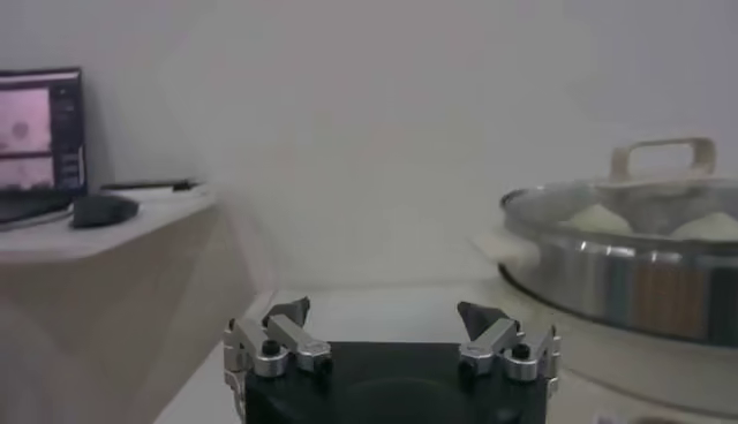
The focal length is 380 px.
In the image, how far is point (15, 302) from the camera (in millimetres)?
843

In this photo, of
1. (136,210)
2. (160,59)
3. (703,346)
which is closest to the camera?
(703,346)

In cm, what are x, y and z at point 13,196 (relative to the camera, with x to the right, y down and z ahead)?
(-69.1, -4.2, 73.2)

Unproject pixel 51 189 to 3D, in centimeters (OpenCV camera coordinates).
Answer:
(-61.8, -5.6, 73.3)

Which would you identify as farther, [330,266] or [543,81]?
[330,266]

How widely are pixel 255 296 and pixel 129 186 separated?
31.8 cm

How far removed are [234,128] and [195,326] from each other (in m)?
0.43

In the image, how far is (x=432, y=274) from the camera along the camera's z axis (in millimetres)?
753

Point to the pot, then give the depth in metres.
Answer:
[629,277], 0.276 metres

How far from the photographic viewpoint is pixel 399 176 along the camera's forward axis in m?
0.72

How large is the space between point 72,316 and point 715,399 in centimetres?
107.4

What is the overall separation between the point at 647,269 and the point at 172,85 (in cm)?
79.7

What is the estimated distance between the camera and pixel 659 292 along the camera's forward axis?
26.7cm

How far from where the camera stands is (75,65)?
0.74 metres

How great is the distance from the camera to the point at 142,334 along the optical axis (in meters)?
0.83

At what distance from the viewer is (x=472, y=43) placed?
66.9 centimetres

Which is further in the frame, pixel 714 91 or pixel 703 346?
pixel 714 91

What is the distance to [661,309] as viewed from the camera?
10.57 inches
